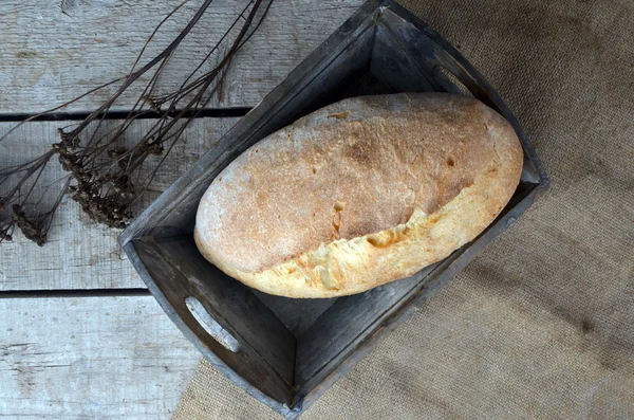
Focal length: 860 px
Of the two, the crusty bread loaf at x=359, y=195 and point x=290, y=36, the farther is point x=290, y=36.
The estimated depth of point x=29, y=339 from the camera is eight hundred eighty millimetres.
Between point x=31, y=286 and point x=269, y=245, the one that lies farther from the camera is point x=31, y=286.
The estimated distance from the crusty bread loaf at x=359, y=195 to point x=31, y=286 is three hundred eighty-eight millimetres.
